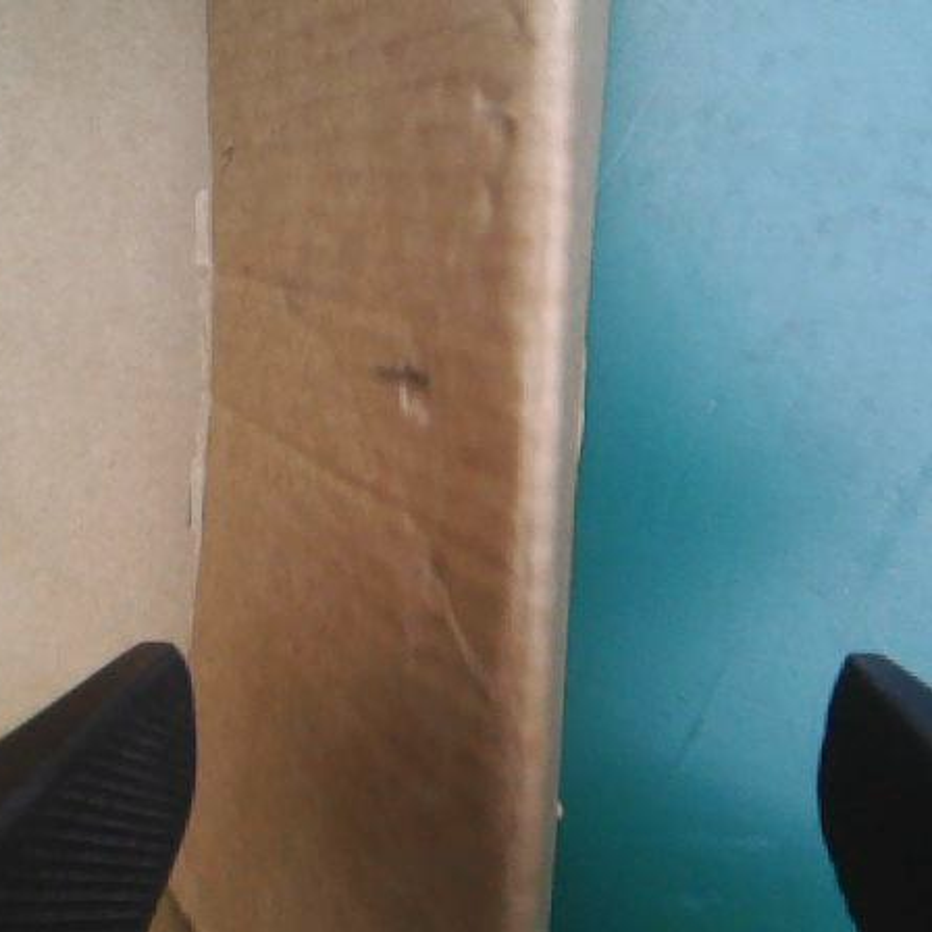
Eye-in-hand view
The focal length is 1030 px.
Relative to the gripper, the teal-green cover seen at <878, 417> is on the right.
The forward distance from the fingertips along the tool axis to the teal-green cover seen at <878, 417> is 0.081 m.
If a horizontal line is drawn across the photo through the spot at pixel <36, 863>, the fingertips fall above it.
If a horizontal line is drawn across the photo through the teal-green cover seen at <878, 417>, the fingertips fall below it.
